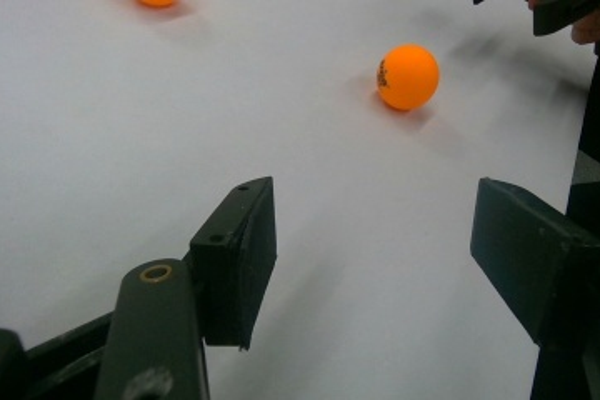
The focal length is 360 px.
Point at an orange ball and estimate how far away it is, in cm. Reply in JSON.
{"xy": [407, 70], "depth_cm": 21.9}
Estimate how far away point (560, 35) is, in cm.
41.5
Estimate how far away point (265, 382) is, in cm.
12.5
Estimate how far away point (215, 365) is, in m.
0.124
